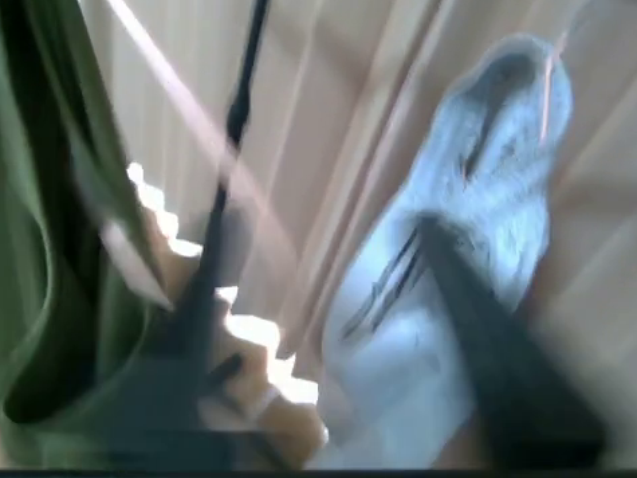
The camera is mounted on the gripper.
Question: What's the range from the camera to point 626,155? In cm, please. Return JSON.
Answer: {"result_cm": 50.8}

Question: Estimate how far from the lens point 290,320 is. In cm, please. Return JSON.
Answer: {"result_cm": 109.7}

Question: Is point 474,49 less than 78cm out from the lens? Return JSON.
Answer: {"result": true}

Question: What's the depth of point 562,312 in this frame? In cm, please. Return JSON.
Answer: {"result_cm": 63.9}

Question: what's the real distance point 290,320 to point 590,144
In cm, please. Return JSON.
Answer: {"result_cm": 75.8}

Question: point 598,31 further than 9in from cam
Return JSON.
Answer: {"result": true}

